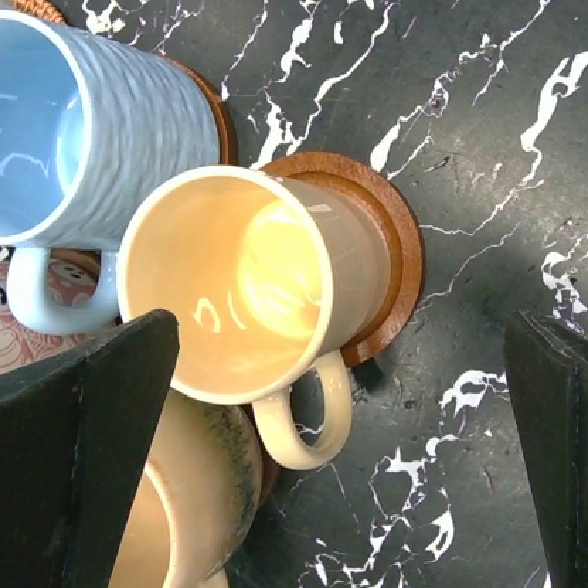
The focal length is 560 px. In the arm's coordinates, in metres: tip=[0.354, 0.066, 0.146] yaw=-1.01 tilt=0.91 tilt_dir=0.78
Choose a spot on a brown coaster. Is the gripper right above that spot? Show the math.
Brown coaster: pixel (319, 167)
Going straight down, the gripper lands at: (412, 293)
Gap right in the image: about -0.046 m
Gap up in the image: about 0.061 m
Image right, in the arm's axes = (cos(yaw), sin(yaw)) = (cos(-1.01), sin(-1.01)) = (0.532, -0.847)
Image up, in the arm's axes = (-sin(yaw), cos(yaw)) = (0.847, 0.532)
Move = gap right * image right + gap up * image up = -0.046 * (0.532, -0.847) + 0.061 * (0.847, 0.532) = (0.027, 0.071) m
New position = tip + move = (0.354, 0.066) + (0.027, 0.071) = (0.381, 0.137) m
Distance to move = sqrt(0.027^2 + 0.071^2) = 0.076 m
Lined up (within 0.02 m)? 0.076 >= 0.02, so no
